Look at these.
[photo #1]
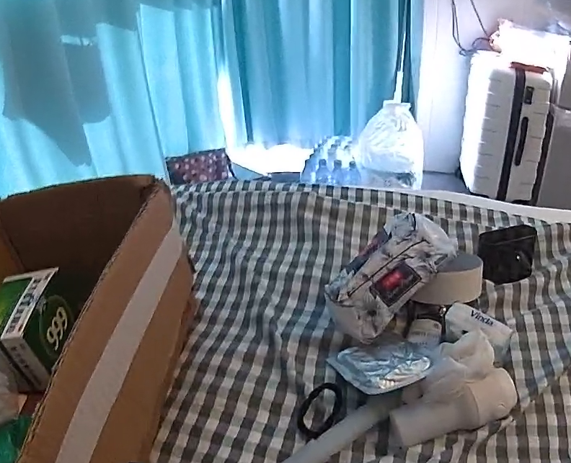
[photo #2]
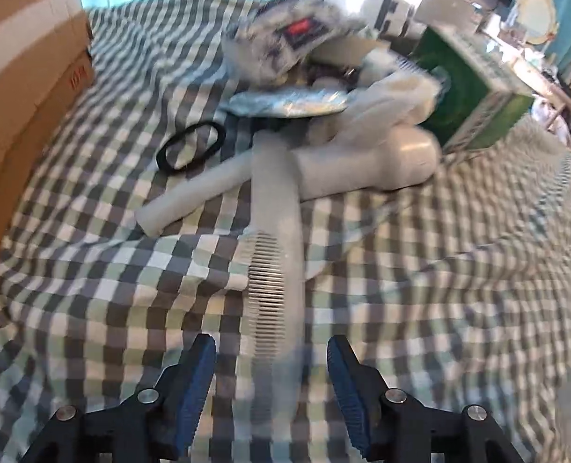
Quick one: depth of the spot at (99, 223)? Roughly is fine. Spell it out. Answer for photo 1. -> forty centimetres
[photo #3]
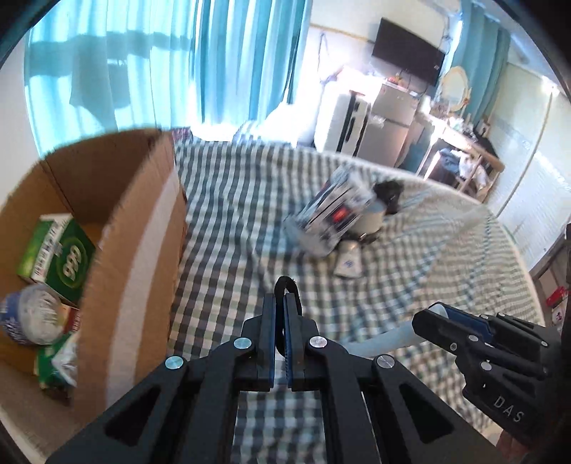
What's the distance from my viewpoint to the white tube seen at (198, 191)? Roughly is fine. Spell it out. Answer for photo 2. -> sixteen centimetres
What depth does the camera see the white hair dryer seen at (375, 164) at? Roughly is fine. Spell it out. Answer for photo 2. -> sixteen centimetres
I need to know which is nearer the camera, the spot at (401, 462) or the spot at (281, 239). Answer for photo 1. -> the spot at (401, 462)
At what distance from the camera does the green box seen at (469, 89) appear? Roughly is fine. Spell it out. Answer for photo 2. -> fifteen centimetres
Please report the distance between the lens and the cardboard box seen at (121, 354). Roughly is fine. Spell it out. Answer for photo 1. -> twenty-seven centimetres
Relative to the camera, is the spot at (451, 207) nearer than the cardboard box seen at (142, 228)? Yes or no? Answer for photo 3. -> no
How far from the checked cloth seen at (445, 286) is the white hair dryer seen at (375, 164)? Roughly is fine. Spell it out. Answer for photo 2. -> eight centimetres
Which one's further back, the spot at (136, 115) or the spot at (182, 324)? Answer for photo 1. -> the spot at (136, 115)
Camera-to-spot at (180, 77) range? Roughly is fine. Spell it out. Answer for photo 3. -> one hundred twenty-four centimetres
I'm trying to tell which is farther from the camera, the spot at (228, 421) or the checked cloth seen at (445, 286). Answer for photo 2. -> the checked cloth seen at (445, 286)
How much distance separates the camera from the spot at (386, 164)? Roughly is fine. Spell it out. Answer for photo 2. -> sixteen centimetres
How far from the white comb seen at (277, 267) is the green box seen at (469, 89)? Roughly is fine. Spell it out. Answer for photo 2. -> eighteen centimetres
